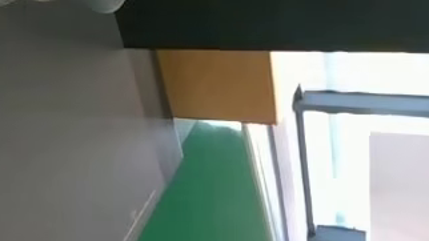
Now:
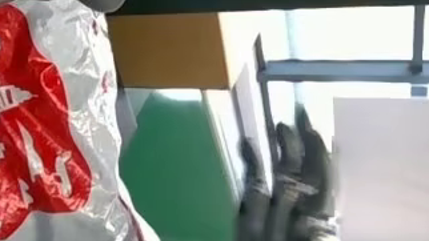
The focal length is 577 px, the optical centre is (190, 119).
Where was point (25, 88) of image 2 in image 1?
moved
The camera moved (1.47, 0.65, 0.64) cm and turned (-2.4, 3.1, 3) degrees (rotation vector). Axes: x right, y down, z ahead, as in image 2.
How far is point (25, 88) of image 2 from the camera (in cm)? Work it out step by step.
Same point in image 1: it moved, so can't triangulate
Depth ≈ 24.7 cm
